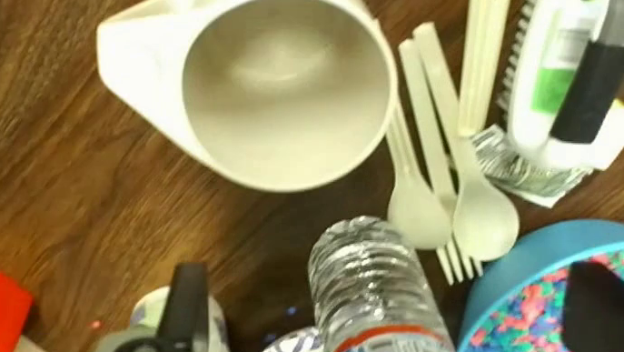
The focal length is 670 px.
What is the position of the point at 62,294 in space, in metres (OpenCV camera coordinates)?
(-0.159, 0.075, 0.411)

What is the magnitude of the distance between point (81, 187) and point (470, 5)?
23.2 cm

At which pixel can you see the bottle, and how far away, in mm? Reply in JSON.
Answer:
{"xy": [382, 324], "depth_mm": 303}

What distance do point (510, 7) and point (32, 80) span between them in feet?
0.81

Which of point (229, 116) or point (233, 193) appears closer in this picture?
point (229, 116)

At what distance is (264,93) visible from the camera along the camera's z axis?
33.0 centimetres

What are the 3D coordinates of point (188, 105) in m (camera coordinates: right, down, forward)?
(-0.047, -0.027, 0.250)

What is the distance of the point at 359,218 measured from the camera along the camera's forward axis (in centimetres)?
39.4

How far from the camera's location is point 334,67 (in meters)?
0.33

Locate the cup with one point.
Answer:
[217, 332]

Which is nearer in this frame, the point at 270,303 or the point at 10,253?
the point at 10,253

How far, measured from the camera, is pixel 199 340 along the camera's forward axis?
137 millimetres

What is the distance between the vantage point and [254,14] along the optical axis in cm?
32.7

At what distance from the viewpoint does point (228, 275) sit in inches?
16.44

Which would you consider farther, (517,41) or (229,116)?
(517,41)

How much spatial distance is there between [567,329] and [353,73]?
167 mm

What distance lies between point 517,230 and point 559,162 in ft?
0.29

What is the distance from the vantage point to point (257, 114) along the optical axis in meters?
0.31

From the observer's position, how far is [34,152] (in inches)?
14.17
